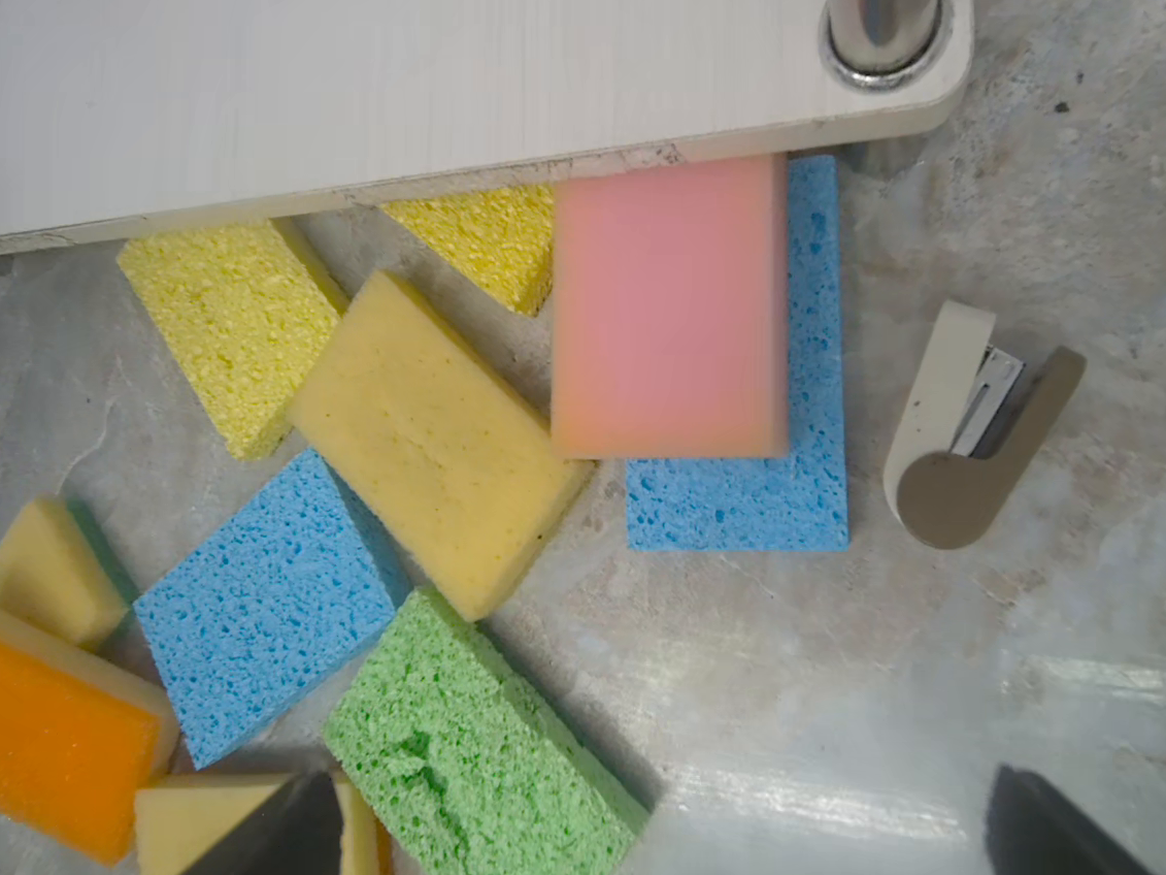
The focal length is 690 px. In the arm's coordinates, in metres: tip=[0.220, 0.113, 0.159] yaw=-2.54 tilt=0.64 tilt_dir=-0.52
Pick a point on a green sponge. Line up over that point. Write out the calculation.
Green sponge: pixel (477, 771)
Going straight down, the gripper lands at: (813, 622)
Offset right in the picture ≈ -0.121 m
Offset up in the picture ≈ -0.054 m
Picture right, in the arm's axes = (cos(yaw), sin(yaw)) = (cos(-2.54), sin(-2.54)) = (-0.824, -0.566)
Picture up, in the arm's axes = (-sin(yaw), cos(yaw)) = (0.566, -0.824)
Move = offset right * picture right + offset up * picture up = -0.121 * (-0.824, -0.566) + (-0.054) * (0.566, -0.824) = (0.069, 0.113) m
Target = tip + move = (0.220, 0.113) + (0.069, 0.113) = (0.289, 0.226) m
Distance to move = sqrt(0.069^2 + 0.113^2) = 0.132 m
Lined up before the move (within 0.02 m)? 0.132 >= 0.02, so no
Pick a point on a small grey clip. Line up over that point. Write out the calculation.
Small grey clip: pixel (970, 427)
Going straight down, the gripper lands at: (813, 622)
Offset right in the picture ≈ 0.049 m
Offset up in the picture ≈ 0.060 m
Picture right, in the arm's axes = (cos(yaw), sin(yaw)) = (cos(-2.54), sin(-2.54)) = (-0.824, -0.566)
Picture up, in the arm's axes = (-sin(yaw), cos(yaw)) = (0.566, -0.824)
Move = offset right * picture right + offset up * picture up = 0.049 * (-0.824, -0.566) + 0.060 * (0.566, -0.824) = (-0.006, -0.077) m
Target = tip + move = (0.220, 0.113) + (-0.006, -0.077) = (0.214, 0.036) m
Distance to move = sqrt((-0.006)^2 + (-0.077)^2) = 0.077 m
Lined up before the move (within 0.02 m)? 0.077 >= 0.02, so no
